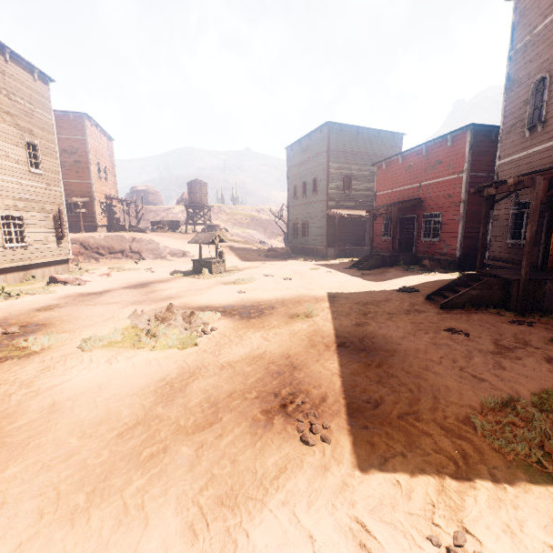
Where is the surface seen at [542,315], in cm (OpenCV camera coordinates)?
(727, 105, 783)

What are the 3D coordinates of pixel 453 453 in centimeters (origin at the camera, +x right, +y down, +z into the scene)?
(194, 193, 313)

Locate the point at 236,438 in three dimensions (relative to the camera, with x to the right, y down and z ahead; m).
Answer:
(-0.47, 1.94, 3.46)

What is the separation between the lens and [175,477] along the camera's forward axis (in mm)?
2921

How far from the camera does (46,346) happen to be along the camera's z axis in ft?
21.0

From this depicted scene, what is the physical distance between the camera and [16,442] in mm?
3471

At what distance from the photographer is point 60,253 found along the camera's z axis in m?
17.5

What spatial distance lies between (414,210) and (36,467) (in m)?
18.9

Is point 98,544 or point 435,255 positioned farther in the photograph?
point 435,255

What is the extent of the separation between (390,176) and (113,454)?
20684mm

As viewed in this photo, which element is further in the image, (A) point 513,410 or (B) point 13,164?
(B) point 13,164

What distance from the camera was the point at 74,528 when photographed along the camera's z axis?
95.4 inches

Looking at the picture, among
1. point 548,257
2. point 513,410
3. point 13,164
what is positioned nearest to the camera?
point 513,410

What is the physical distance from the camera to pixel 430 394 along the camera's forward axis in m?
4.28

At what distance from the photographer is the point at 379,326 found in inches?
285

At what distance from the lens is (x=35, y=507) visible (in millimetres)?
2637

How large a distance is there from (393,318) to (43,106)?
69.4ft

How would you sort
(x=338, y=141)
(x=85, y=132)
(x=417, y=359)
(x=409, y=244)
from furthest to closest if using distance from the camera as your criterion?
(x=85, y=132) > (x=338, y=141) > (x=409, y=244) > (x=417, y=359)

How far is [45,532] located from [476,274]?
37.0 ft

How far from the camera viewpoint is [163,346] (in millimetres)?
6246

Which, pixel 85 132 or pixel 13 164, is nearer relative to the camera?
pixel 13 164

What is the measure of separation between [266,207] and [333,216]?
125ft

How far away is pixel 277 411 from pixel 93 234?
27041 mm
